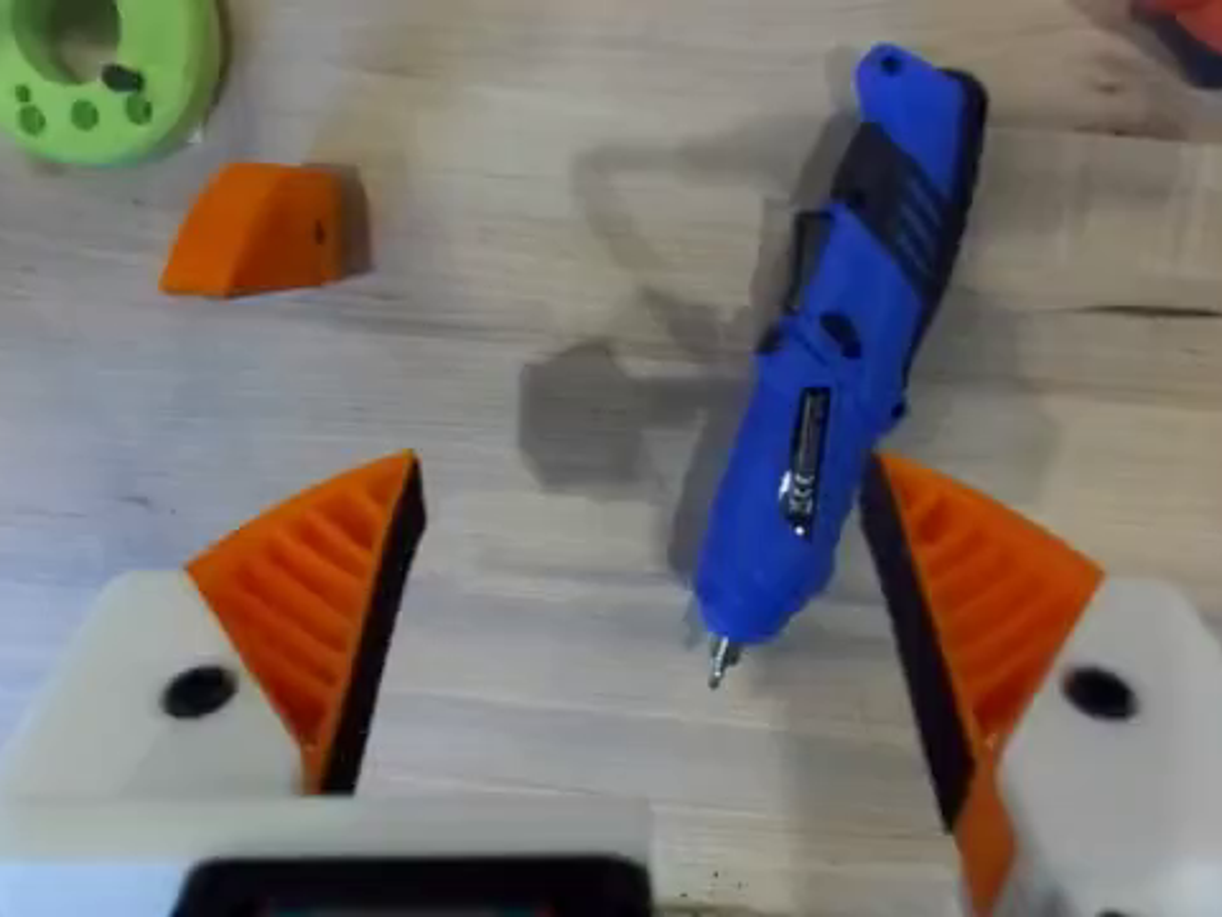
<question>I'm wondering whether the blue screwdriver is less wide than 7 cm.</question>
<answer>Yes</answer>
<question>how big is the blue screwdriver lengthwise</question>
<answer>Best guess, 21.4 cm.</answer>
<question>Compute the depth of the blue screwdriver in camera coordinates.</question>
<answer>Close to 29.5 cm.</answer>
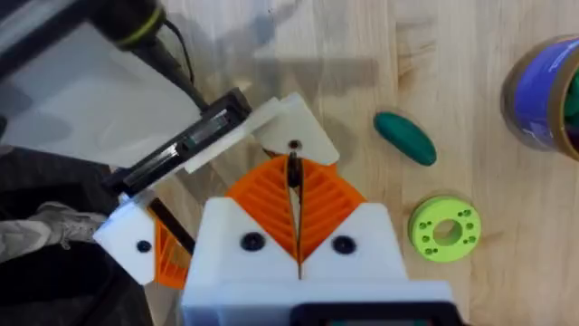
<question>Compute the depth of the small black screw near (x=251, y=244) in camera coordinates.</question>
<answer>Close to 13.8 cm.</answer>
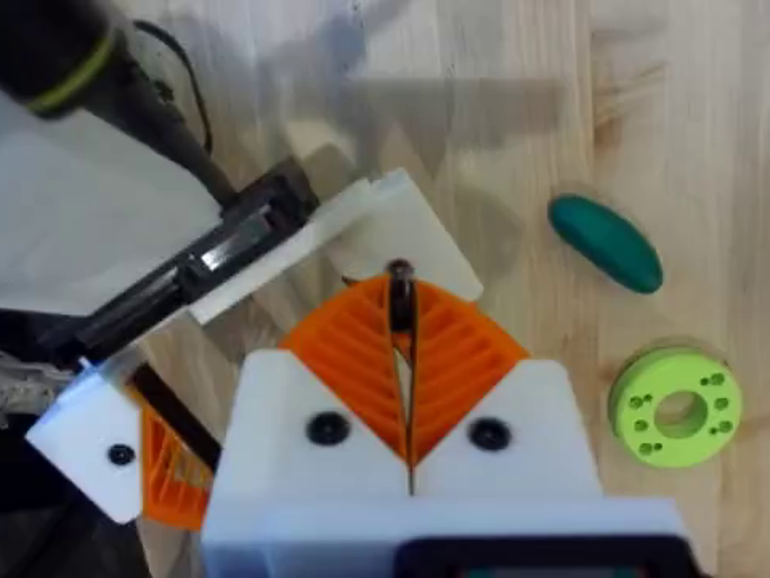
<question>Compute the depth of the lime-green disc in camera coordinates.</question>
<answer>Close to 41.6 cm.</answer>
